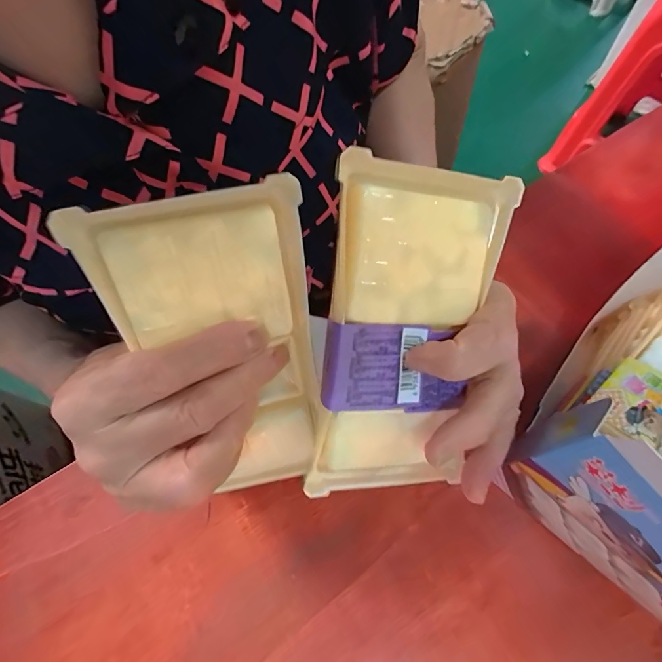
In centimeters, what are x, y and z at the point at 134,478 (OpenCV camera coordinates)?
(-7.5, 5.7, 14.7)

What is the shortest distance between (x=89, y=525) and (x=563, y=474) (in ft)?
0.896

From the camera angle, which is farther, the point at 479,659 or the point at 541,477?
the point at 479,659

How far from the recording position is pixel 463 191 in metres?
0.154

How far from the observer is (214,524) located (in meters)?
0.241

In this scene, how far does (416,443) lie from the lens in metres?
0.176

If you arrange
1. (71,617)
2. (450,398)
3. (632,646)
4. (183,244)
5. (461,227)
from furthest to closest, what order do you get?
(71,617)
(632,646)
(450,398)
(461,227)
(183,244)

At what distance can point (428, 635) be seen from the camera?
210mm

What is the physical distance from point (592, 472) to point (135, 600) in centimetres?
25.0

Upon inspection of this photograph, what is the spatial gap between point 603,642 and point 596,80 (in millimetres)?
1628

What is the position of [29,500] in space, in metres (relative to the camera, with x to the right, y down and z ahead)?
(-0.200, 0.112, 0.254)

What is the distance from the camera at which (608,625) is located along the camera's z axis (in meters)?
0.206

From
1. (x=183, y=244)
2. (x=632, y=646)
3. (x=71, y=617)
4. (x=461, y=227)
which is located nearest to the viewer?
(x=183, y=244)

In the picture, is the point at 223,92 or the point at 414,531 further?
the point at 414,531

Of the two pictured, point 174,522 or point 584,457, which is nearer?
point 584,457

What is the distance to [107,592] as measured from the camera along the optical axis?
229 mm

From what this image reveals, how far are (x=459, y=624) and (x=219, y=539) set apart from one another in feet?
0.478

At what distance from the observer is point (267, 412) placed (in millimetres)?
179

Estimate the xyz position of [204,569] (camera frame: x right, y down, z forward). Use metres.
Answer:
(-0.076, 0.143, 0.231)

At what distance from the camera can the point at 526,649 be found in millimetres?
204

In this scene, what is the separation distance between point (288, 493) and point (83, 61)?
0.237 metres

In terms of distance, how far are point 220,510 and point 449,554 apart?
0.468 ft

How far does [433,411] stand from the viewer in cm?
17.4
